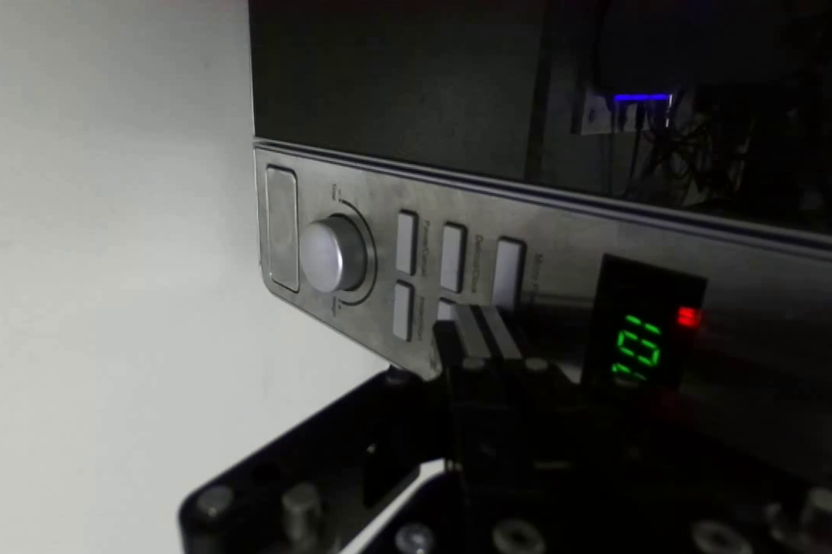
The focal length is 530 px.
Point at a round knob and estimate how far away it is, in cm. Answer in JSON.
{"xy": [333, 255], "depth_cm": 20.9}
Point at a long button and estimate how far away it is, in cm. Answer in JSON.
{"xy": [507, 273], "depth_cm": 16.0}
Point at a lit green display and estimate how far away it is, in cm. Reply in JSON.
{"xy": [644, 332], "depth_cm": 13.2}
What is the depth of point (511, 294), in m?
0.160
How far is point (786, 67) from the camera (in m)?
0.106
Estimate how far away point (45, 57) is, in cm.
20.8
